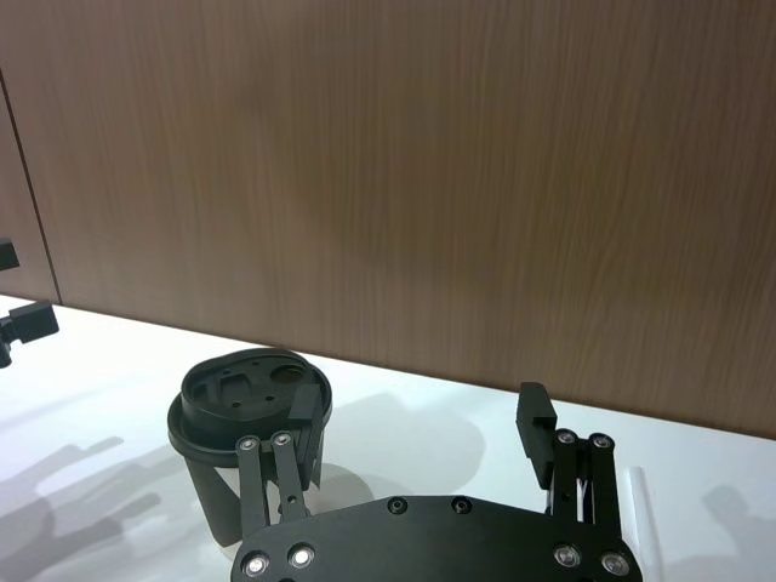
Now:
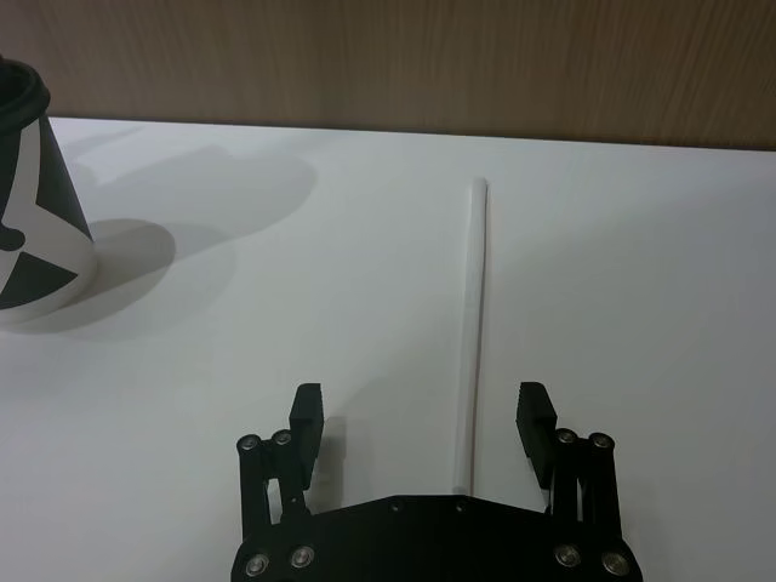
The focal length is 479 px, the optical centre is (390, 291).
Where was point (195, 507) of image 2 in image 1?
out of view
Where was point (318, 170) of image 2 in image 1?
[482, 433]
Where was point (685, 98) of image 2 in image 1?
out of view
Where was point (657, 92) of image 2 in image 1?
out of view
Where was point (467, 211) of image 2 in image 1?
[625, 500]
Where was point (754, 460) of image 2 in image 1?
out of view
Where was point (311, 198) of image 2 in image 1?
[480, 464]
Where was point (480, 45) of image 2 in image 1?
[627, 344]
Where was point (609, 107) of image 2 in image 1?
[747, 405]
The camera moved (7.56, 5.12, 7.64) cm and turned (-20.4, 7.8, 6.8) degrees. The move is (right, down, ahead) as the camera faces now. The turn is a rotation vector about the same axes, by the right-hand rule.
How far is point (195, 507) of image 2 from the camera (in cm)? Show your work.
In image 1: out of view, so can't triangulate
Estimated depth ~ 16.5 cm
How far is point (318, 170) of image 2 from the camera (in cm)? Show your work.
In image 1: (482, 433)
Lens distortion: small
With the camera's turn undone = (482, 433) rotated by (20.4, -7.8, -6.8) degrees = (418, 250)
Disparity in x = 418 - 318 = 100 px
Pixels from centre = 418 - 390 = 28 px
Depth = (focal length * move right - pixels from centre * move ahead) / disparity = (479 * 7.56 - 28 * 7.64) / 100 = (3621.24 - 213.92) / 100 = 3407.32 / 100 = 34.1 cm
